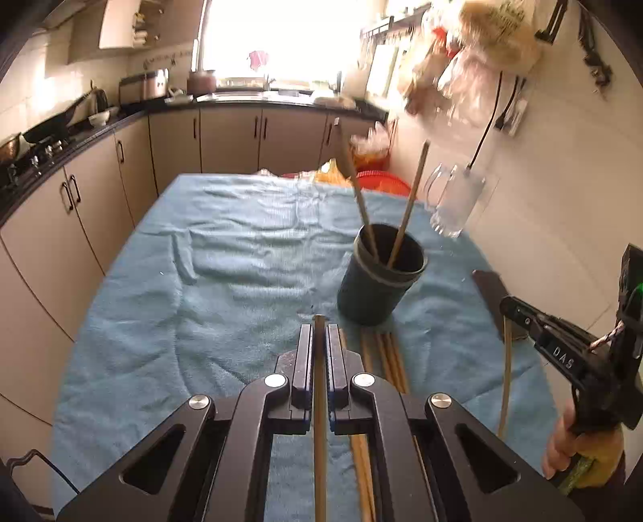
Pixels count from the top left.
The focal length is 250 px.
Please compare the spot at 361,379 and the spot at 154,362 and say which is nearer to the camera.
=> The spot at 361,379.
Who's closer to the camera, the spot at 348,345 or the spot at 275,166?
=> The spot at 348,345.
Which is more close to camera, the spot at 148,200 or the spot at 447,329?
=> The spot at 447,329.
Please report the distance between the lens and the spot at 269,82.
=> 1344 mm.
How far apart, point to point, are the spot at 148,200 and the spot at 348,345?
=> 1632 mm.
